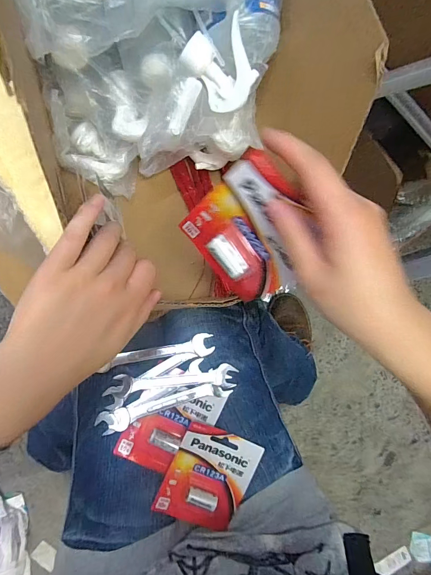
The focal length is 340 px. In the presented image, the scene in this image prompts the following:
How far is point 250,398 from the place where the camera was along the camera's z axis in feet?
1.344

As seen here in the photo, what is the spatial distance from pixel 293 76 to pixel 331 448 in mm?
818

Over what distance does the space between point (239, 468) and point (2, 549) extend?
1.950 feet

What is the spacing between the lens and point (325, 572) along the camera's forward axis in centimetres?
38.8

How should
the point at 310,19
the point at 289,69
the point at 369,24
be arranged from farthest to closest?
the point at 289,69, the point at 310,19, the point at 369,24

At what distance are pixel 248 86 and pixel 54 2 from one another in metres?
0.161

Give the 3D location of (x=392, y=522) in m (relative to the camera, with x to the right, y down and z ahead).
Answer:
(0.435, 0.578, 0.844)

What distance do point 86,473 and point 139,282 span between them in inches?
10.67

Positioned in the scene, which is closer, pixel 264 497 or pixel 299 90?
pixel 299 90

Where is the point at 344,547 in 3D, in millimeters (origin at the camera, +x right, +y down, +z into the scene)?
(156, 314, 414)

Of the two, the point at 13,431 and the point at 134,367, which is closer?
the point at 13,431

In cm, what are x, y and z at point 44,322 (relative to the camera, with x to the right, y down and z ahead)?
(-10.4, 2.1, 20.8)

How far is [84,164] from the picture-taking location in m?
0.358

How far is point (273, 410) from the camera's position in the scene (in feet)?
1.407

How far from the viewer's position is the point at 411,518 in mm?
854

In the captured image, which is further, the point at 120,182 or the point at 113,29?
the point at 120,182

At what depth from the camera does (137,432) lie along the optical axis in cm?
38.7

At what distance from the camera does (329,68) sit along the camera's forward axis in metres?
0.277

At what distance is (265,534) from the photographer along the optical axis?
380mm

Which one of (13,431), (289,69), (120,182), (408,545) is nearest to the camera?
(13,431)

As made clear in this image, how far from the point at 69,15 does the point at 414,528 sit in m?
1.167

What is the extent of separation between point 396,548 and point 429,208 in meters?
0.803

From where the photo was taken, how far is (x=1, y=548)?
66.1cm
